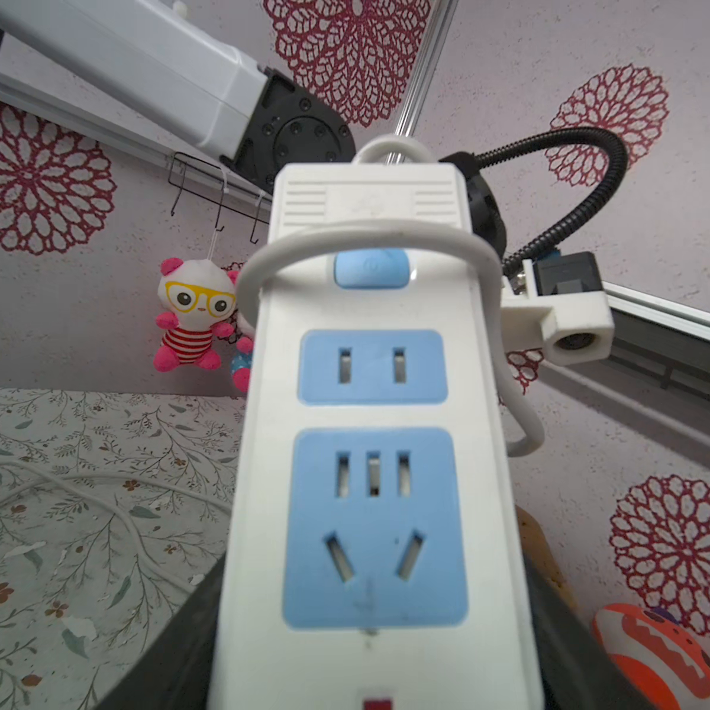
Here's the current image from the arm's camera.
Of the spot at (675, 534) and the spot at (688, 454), the spot at (675, 534) is lower.
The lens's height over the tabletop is 346 millimeters.
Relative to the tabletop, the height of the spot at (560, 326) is 348 millimeters.
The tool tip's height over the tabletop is 281 millimeters.
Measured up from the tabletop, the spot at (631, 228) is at 506 millimeters.
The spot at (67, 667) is 0 millimeters above the tabletop.
